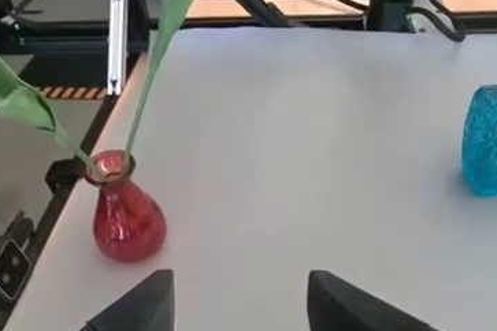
Would cropping away the left half of this picture keep the red vase in view?
Answer:
No
Trimming one side off the image so that the red vase is cut out, which side goes, the left or right?
Answer:
Left
